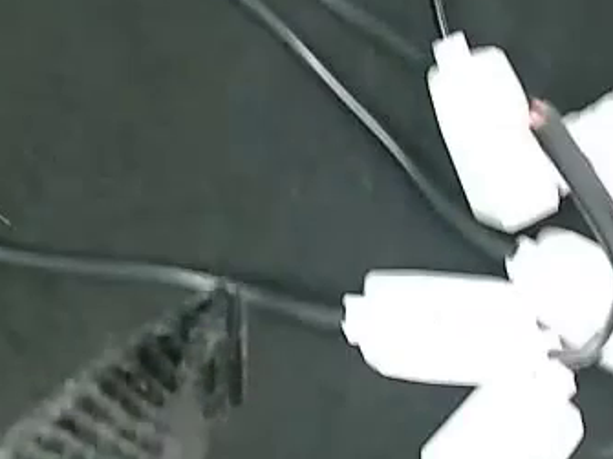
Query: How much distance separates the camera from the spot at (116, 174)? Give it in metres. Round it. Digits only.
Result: 0.25
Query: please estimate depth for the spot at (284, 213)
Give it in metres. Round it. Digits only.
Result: 0.26
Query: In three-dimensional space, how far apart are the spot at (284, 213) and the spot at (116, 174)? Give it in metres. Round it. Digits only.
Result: 0.05
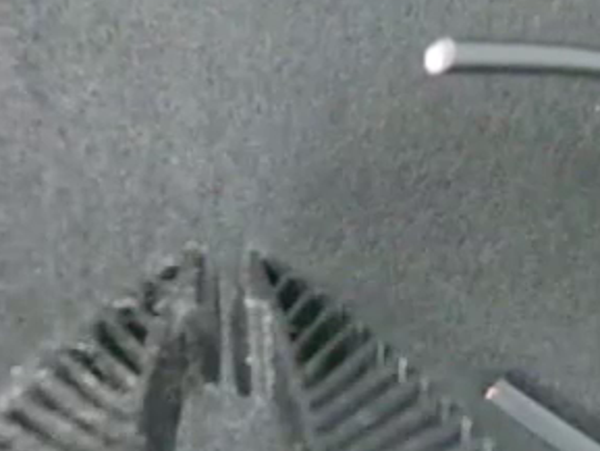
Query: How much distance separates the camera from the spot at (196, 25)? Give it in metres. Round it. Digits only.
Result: 0.14
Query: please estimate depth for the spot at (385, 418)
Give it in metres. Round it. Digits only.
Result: 0.10
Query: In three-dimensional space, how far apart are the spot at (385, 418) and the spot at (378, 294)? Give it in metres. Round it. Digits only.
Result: 0.05
